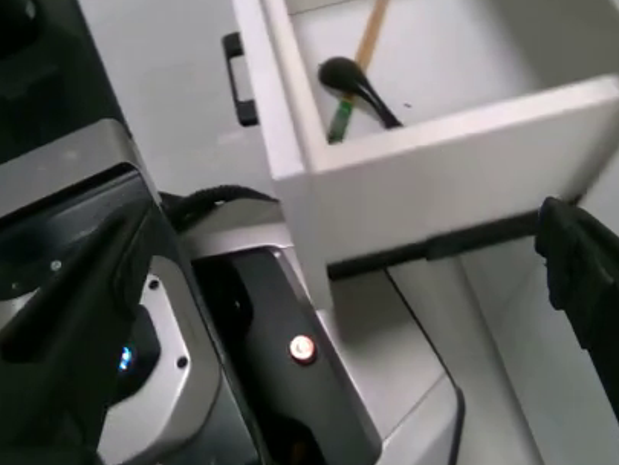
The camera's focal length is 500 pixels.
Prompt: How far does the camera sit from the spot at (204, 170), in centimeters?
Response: About 97.8cm.

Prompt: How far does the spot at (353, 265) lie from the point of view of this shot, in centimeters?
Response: About 41.9cm.

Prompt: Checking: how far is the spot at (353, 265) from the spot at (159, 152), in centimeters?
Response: About 72.3cm.

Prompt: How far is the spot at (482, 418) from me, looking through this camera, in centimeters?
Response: About 65.9cm.

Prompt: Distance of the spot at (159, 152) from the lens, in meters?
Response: About 1.023m.

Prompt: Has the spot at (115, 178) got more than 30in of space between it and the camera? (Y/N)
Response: N.

